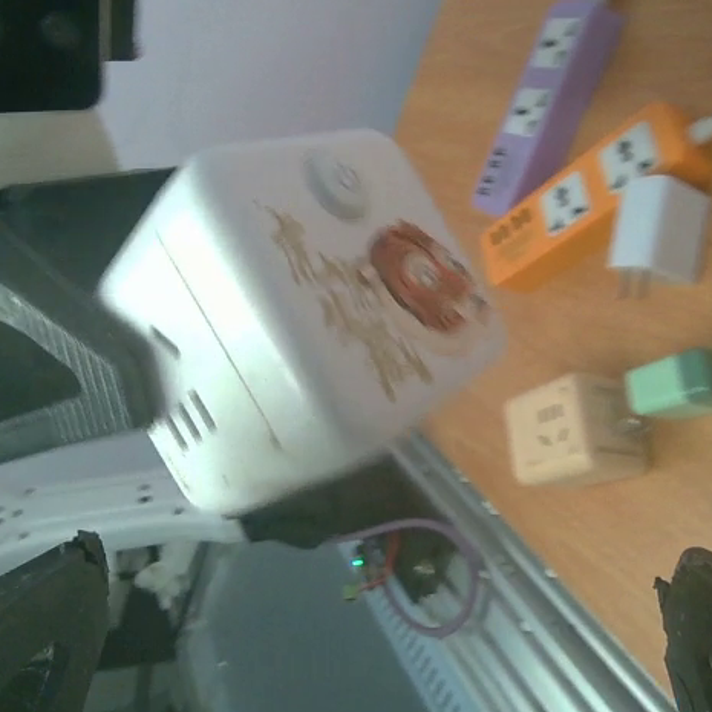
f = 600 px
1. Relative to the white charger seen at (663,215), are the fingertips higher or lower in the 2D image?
Lower.
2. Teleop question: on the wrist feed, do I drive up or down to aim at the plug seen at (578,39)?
up
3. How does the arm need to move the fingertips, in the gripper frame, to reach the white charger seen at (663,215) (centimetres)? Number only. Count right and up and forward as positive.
(14.7, 0.4, 25.1)
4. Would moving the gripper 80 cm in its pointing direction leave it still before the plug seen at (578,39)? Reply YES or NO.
NO.
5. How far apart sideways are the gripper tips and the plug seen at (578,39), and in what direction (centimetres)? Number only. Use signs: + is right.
13.0
